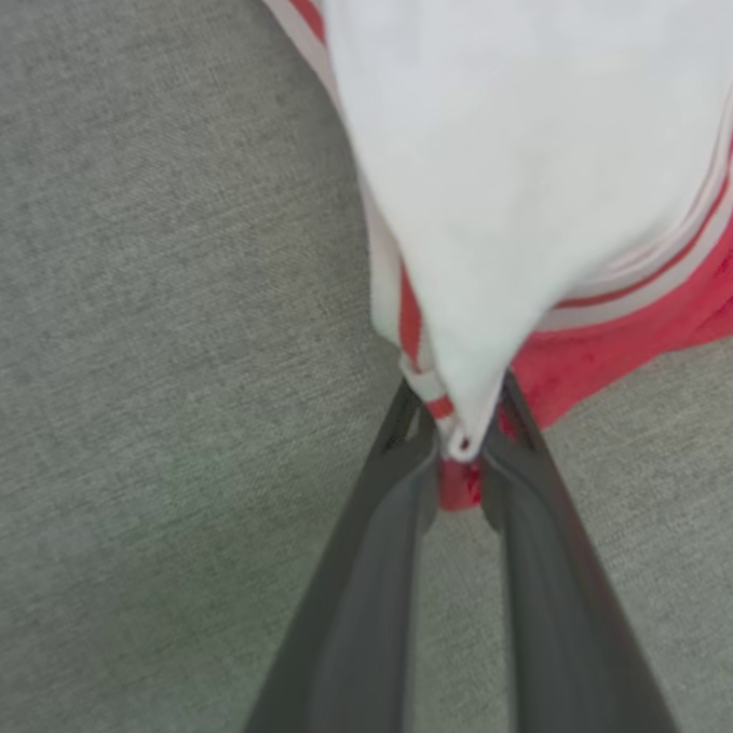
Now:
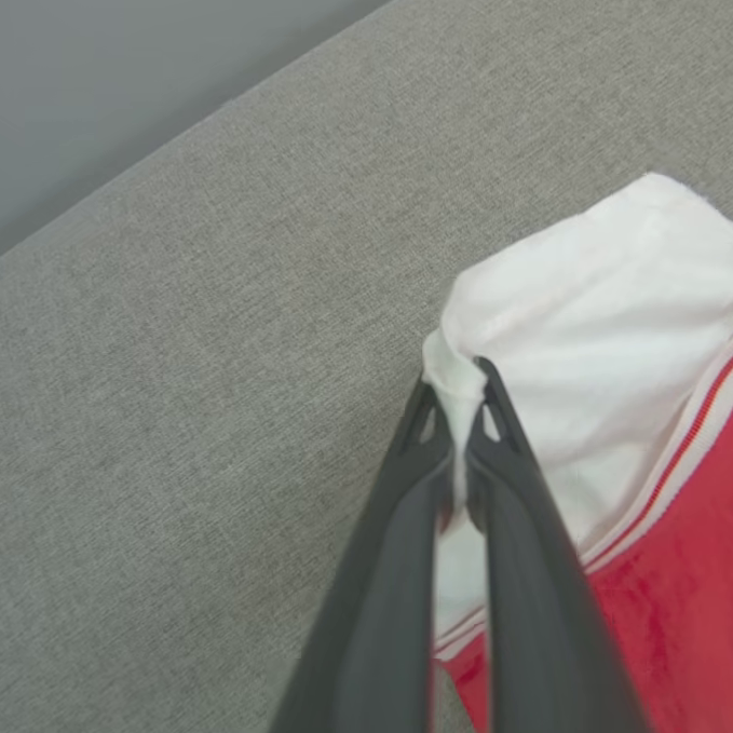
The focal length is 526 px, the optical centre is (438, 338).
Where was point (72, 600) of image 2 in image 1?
out of view
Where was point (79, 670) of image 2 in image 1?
out of view
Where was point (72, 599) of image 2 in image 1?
out of view
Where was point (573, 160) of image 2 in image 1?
out of view
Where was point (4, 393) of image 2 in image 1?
out of view
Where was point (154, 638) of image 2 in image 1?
out of view
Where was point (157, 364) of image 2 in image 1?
out of view
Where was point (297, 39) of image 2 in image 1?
out of view
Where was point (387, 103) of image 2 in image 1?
out of view
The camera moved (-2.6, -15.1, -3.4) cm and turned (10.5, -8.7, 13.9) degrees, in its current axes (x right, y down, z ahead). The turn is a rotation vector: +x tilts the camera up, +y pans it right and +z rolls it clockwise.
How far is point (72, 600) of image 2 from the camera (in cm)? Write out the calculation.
Same point in image 1: out of view, so can't triangulate
Depth by eye: about 17.6 cm
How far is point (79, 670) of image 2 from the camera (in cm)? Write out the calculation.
Same point in image 1: out of view, so can't triangulate
Depth by eye: about 17.1 cm
